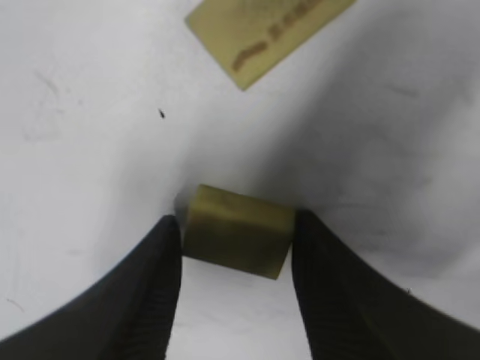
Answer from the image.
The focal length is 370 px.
The estimated width of the small olive eraser is 3.2 cm.
